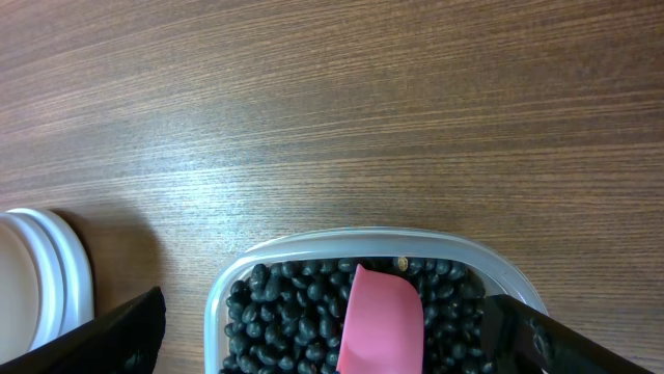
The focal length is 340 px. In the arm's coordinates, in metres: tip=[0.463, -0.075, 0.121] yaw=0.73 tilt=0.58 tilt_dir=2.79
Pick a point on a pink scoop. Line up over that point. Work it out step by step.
Pink scoop: at (383, 318)
Spot straight below the gripper: (371, 269)
Offset right in the image ≈ 0.008 m
Offset up in the image ≈ -0.018 m
Image right, in the arm's axes = (cos(yaw), sin(yaw)) = (cos(0.73), sin(0.73)) = (0.745, 0.667)
Image up, in the arm's axes = (-sin(yaw), cos(yaw)) = (-0.667, 0.745)
Move = offset right * image right + offset up * image up = 0.008 * (0.745, 0.667) + (-0.018) * (-0.667, 0.745) = (0.018, -0.008) m
Target = tip + move = (0.463, -0.075) + (0.018, -0.008) = (0.481, -0.083) m
Distance to move = sqrt(0.018^2 + (-0.008)^2) = 0.01970 m
Lined up to begin with (within 0.02 m)? 0.01970 < 0.02, so yes
